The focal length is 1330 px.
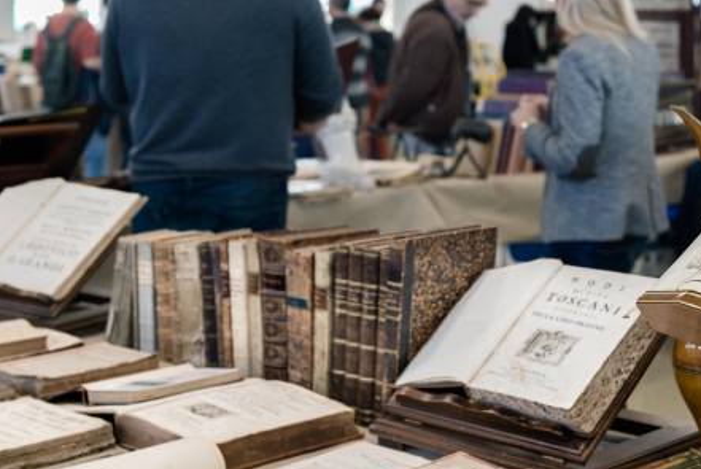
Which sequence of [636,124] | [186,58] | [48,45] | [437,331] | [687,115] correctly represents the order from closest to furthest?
[687,115], [437,331], [186,58], [636,124], [48,45]

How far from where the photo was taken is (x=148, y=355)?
1.94 meters

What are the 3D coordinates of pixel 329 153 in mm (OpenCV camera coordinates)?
(-63, -247, 4047)

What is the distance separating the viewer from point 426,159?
464 centimetres

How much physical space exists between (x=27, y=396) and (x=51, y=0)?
17014 millimetres

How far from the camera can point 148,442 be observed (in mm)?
1622

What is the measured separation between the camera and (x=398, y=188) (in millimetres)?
4133

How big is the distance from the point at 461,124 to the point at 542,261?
108 inches

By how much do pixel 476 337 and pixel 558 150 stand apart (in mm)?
1775

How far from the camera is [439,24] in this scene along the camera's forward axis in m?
5.37

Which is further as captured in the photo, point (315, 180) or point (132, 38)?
point (315, 180)

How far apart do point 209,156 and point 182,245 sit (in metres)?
0.82

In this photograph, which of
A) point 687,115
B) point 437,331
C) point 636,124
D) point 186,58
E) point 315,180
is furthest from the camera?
point 315,180

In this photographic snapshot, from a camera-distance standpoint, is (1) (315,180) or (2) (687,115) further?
(1) (315,180)

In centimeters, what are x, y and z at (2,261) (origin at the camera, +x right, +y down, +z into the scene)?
(-63, 5, 243)

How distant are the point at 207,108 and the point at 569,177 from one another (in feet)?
3.53

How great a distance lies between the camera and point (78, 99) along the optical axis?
6972mm

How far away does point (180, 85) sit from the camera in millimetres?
2799

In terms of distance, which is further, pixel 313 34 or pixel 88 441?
pixel 313 34

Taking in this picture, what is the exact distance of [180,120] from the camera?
9.23 ft

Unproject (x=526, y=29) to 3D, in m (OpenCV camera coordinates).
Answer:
(0.95, -1.11, 7.14)

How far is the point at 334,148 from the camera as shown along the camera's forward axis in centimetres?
403

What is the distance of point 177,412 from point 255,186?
4.02 ft
